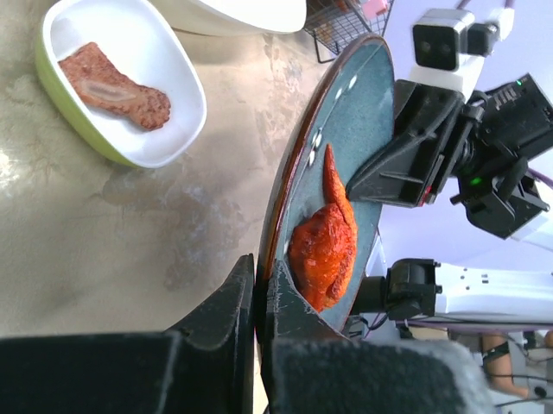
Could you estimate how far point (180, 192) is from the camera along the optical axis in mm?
288

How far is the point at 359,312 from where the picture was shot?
1.882 feet

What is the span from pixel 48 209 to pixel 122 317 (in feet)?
0.279

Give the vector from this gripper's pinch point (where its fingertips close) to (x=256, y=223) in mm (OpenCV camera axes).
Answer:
(-21, -8, 236)

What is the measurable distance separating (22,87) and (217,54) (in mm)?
212

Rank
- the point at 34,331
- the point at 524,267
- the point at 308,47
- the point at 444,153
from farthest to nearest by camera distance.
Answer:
the point at 524,267 > the point at 308,47 > the point at 444,153 > the point at 34,331

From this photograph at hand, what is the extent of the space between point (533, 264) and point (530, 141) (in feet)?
1.822

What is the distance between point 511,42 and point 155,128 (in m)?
0.666

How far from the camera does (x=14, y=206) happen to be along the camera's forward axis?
0.181 metres

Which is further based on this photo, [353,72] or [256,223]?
[256,223]

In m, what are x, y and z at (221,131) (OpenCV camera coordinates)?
(-0.063, -0.081, 0.350)

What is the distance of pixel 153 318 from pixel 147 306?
0.011 meters

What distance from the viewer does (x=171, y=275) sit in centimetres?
26.9

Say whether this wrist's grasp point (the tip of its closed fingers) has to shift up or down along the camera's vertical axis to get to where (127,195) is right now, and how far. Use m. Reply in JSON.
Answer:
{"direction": "up", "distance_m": 0.035}

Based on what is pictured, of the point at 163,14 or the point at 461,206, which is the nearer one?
the point at 163,14

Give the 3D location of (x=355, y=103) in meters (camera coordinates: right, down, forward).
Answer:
(0.047, -0.067, 0.213)

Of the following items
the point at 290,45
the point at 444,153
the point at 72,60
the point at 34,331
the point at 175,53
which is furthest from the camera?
the point at 290,45

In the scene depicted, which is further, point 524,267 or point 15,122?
point 524,267

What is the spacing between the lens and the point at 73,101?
0.171 m

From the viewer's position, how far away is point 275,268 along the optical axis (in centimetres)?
12.1

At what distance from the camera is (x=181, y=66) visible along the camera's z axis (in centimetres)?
24.8

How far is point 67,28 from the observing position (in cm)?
19.9

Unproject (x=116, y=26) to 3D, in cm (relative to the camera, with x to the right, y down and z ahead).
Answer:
(-11.0, -12.2, 22.1)

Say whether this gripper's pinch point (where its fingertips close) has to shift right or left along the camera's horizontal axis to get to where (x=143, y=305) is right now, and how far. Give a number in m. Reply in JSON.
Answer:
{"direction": "left", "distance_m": 0.092}

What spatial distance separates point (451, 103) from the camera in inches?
10.33

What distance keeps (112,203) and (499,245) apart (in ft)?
2.608

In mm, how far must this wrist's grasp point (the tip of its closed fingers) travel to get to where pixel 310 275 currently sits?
35
